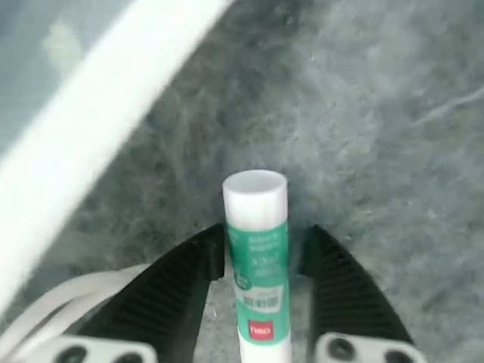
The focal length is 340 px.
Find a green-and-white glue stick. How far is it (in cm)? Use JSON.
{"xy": [256, 198], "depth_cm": 10.9}
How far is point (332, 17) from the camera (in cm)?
11.9
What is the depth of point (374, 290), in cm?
9.8
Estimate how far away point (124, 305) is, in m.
0.090
